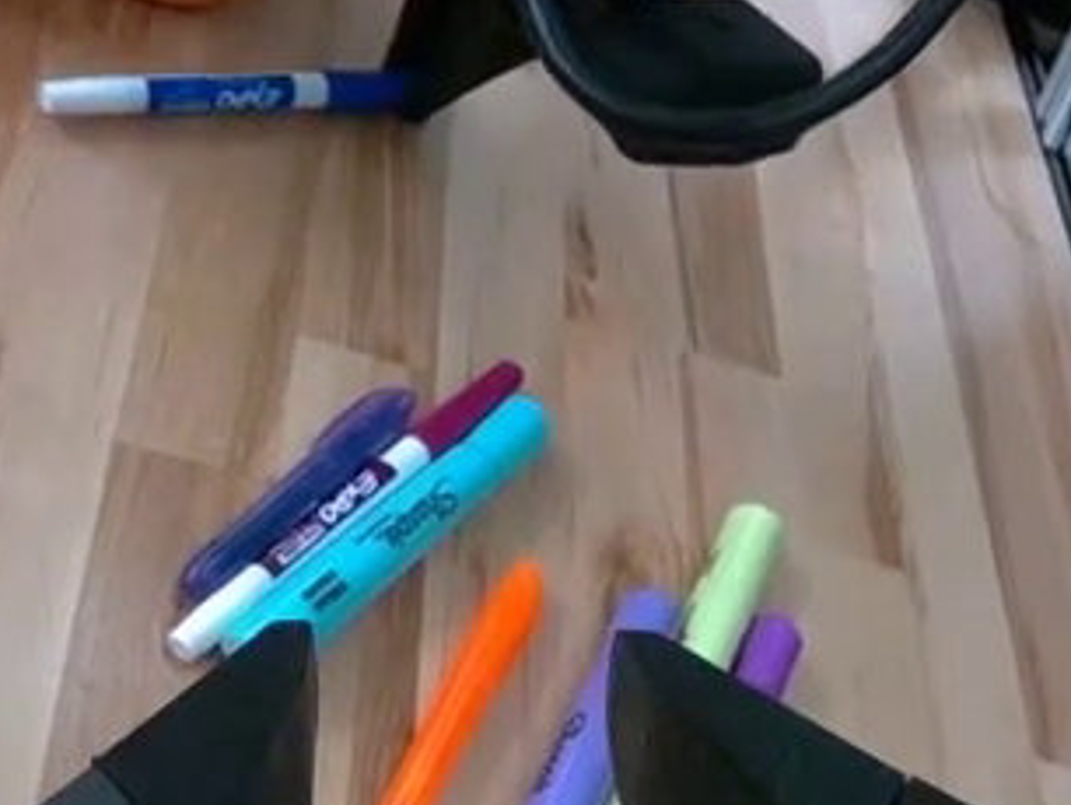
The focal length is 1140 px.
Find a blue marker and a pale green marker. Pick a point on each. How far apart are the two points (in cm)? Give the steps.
Blue marker: pixel (260, 92), depth ≈ 35.1 cm
Pale green marker: pixel (719, 607), depth ≈ 32.9 cm
Gap across the image ≈ 20.7 cm
Depth gap = 35.1 - 32.9 = 2.2 cm
Straight-line distance = √(gap across the image² + depth gap²) = √(20.7² + 2.2²) = 20.8 cm
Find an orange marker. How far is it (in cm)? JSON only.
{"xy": [502, 631], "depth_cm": 30.0}
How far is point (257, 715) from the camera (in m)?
0.083
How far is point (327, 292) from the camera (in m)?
0.339
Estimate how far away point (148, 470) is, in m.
0.290
